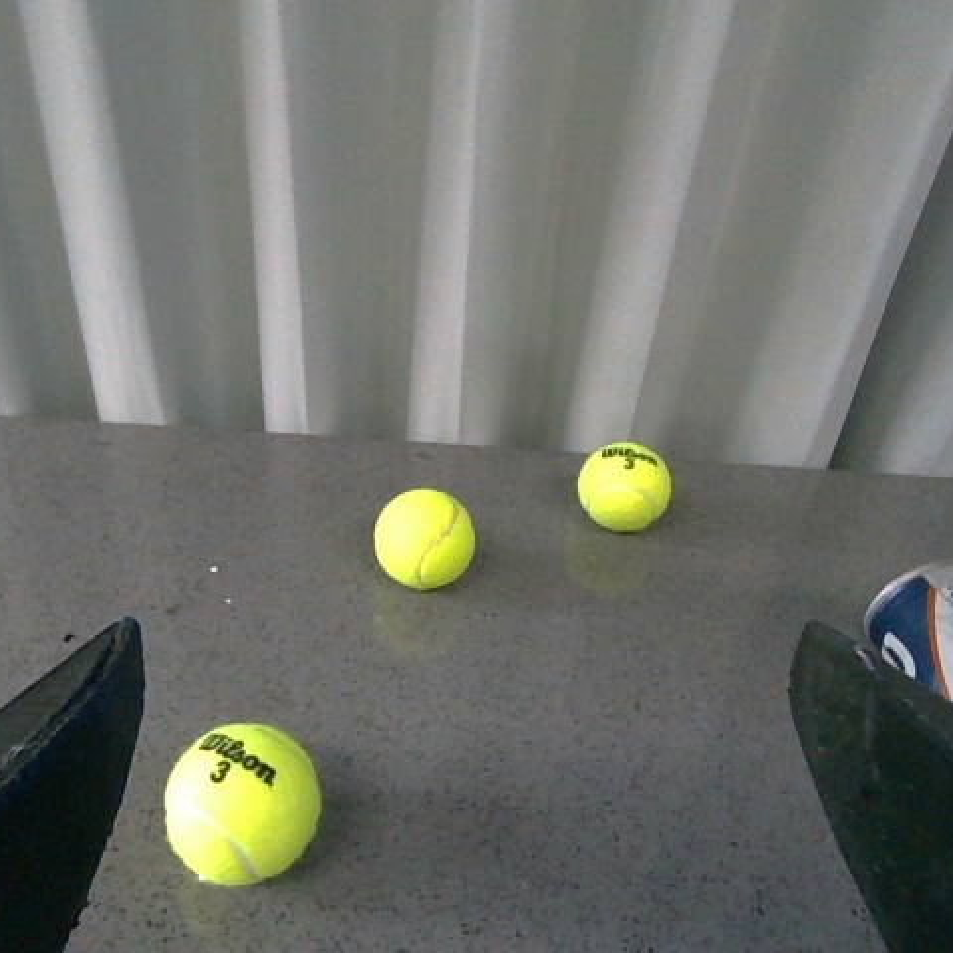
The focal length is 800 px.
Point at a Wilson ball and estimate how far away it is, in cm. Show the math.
Location: (241, 799)
Opposite edges: (243, 723), (243, 886)
Size in pixels = 886 - 723 = 163 px
True size: about 6.5 cm
Depth = focal length * true size / size in pixels = 800 * 6.5 / 163 = 31.9 cm
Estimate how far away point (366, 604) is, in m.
0.52
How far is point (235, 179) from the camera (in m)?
0.61
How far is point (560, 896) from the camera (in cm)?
35.1
